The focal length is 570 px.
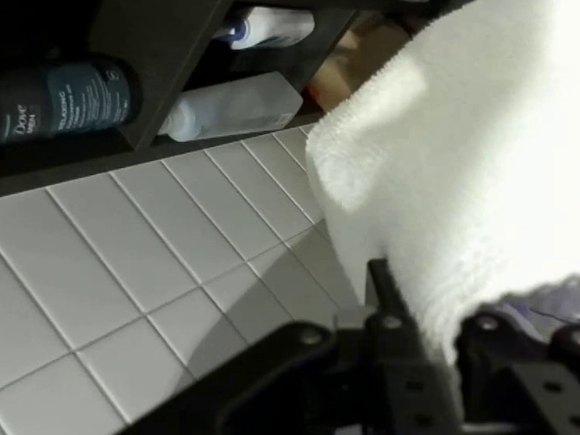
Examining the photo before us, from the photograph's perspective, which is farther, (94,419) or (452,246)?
(94,419)

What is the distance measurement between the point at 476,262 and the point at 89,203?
0.485 m

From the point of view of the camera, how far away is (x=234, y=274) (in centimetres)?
60.2

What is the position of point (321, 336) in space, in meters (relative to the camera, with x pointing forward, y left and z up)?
(0.119, -0.007, -0.025)

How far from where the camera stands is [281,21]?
0.644 m

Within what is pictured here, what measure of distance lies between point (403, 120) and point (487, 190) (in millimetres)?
32

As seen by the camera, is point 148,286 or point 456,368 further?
point 148,286

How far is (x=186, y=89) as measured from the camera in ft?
2.066

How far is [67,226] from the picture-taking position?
20.54 inches

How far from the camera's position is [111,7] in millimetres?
545

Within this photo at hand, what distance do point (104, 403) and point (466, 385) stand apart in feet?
1.231

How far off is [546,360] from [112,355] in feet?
1.355

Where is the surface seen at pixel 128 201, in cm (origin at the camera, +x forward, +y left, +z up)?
(58.1, 16.2, 1.5)

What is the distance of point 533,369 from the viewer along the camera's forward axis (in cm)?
10.1

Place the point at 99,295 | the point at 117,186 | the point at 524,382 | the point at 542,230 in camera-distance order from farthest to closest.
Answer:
the point at 117,186 > the point at 99,295 > the point at 542,230 > the point at 524,382

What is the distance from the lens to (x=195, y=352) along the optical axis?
0.512 metres

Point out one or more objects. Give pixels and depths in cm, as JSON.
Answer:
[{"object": "Dove bottle", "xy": [55, 101], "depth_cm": 49.0}, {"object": "white cloth", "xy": [554, 132], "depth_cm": 12.8}]

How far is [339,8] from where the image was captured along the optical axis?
69.1 cm
